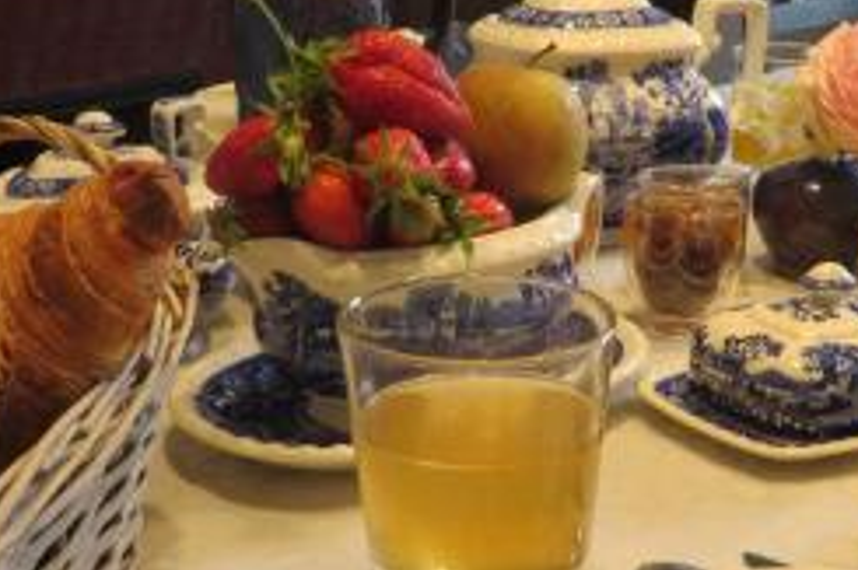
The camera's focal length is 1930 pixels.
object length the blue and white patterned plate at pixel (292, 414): 16.7 centimetres
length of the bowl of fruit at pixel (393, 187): 12.9 centimetres
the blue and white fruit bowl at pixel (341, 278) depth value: 64.4 centimetres
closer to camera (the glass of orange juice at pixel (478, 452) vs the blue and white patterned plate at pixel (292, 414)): The glass of orange juice
